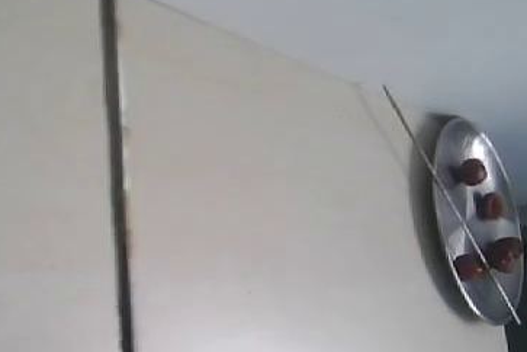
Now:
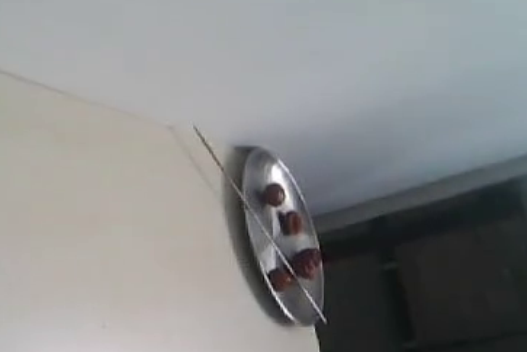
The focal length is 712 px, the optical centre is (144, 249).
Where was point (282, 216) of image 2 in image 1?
[479, 197]
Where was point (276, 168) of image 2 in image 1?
[478, 142]
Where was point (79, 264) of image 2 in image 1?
[227, 219]
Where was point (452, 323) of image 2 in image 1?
out of view
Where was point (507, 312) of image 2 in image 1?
out of view
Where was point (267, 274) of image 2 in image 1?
[454, 260]
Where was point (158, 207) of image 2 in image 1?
[330, 167]
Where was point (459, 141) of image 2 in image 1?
out of view
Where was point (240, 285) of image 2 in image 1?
[419, 269]
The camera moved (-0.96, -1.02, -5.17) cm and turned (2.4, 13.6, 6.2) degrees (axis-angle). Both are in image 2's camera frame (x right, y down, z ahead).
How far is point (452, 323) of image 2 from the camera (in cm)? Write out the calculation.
Same point in image 1: out of view, so can't triangulate
Depth ≈ 315.3 cm
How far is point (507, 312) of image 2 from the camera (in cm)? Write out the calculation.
Same point in image 1: out of view, so can't triangulate
Depth ≈ 302.8 cm
